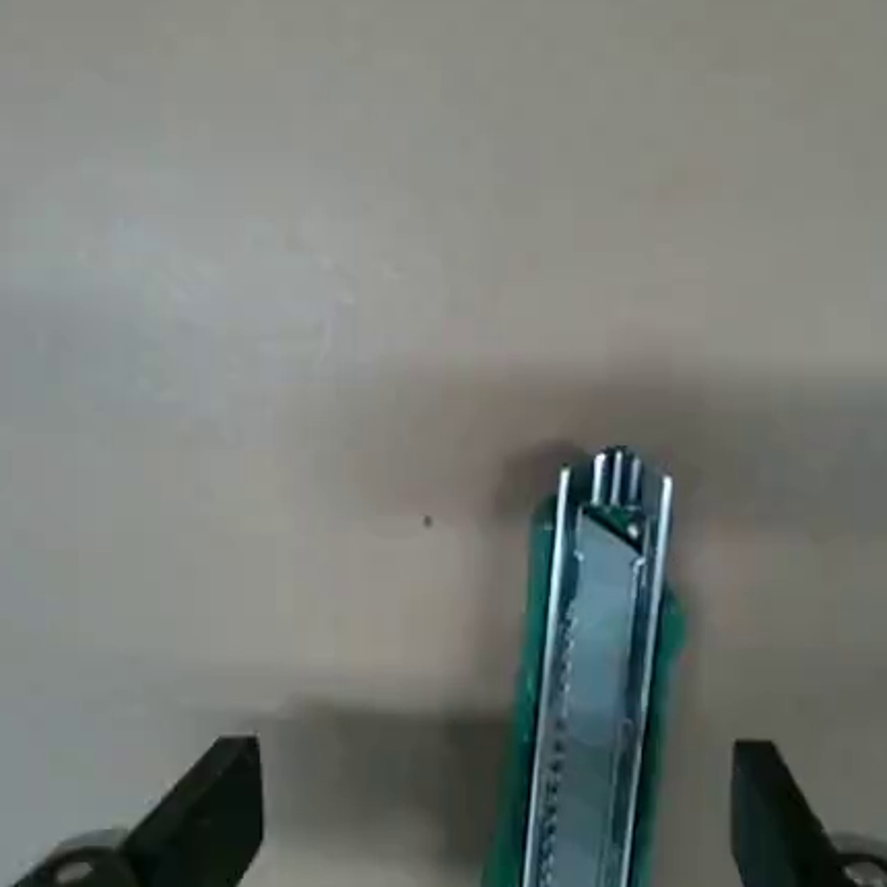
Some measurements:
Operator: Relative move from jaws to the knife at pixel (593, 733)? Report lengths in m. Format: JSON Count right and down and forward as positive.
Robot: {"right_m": 0.018, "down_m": -0.006, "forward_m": -0.004}
